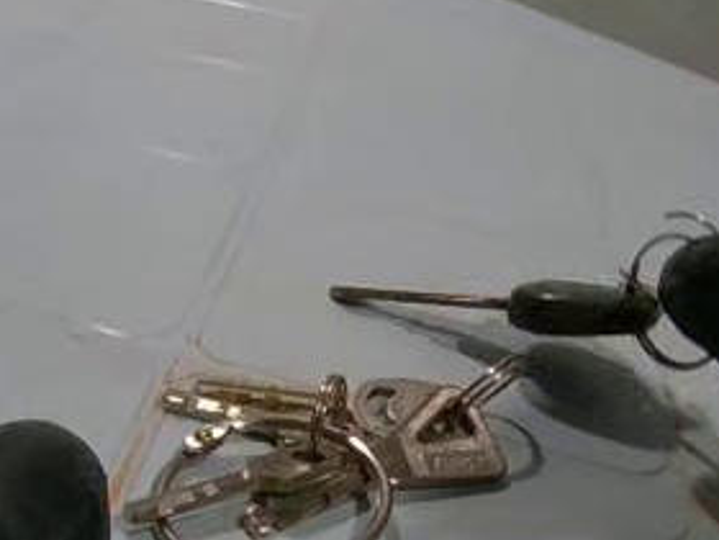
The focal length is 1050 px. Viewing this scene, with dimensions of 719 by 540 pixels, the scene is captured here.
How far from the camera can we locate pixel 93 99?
0.359 m

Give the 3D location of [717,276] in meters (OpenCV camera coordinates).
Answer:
(0.071, 0.002, 0.208)

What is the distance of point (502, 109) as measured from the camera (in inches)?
16.23

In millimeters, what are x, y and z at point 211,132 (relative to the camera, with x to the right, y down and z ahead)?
(-47, -43, 342)

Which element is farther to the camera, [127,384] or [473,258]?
[473,258]

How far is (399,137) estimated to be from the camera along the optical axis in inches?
14.33

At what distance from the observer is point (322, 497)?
17.9cm

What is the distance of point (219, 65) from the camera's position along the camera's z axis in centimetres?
41.7

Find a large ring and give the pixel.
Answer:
[283, 487]

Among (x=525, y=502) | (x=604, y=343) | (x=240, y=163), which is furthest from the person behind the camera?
(x=240, y=163)

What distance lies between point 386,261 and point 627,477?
9.3 centimetres

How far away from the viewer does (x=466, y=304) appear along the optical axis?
24.7 cm

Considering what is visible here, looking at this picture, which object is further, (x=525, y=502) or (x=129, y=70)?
(x=129, y=70)

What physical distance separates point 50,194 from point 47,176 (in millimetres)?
13

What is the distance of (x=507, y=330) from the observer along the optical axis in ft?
0.795

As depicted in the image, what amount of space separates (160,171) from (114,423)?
130 mm

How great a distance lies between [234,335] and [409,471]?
5.6 centimetres

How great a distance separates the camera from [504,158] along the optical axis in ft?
1.176
